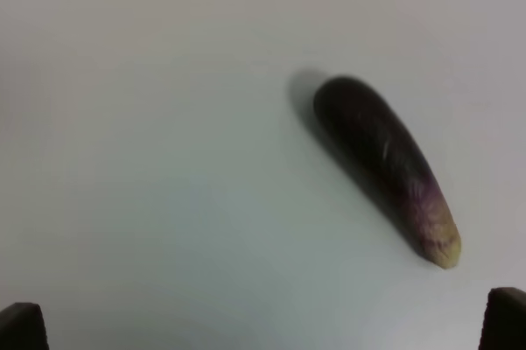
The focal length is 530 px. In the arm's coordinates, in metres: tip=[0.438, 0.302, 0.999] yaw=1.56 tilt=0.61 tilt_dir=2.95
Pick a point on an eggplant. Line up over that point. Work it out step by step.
Eggplant: pixel (386, 166)
Where the gripper would land: (209, 320)
Offset right in the image ≈ 0.114 m
Offset up in the image ≈ 0.096 m
Image right, in the arm's axes = (cos(yaw), sin(yaw)) = (cos(1.56), sin(1.56)) = (0.011, 1.000)
Image up, in the arm's axes = (-sin(yaw), cos(yaw)) = (-1.000, 0.011)
Move = offset right × image right + offset up × image up = 0.114 × (0.011, 1.000) + 0.096 × (-1.000, 0.011) = (-0.095, 0.115) m
Goal = tip + move = (0.438, 0.302) + (-0.095, 0.115) = (0.343, 0.417) m
Length of the move = √((-0.095)² + 0.115²) = 0.149 m
Lined up before the move (within 0.02 m)? 0.149 ≥ 0.02, so no
